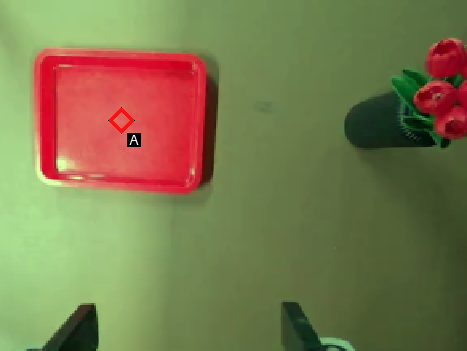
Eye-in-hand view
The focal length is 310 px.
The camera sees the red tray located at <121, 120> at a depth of 63cm.
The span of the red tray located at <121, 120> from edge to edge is 35cm.
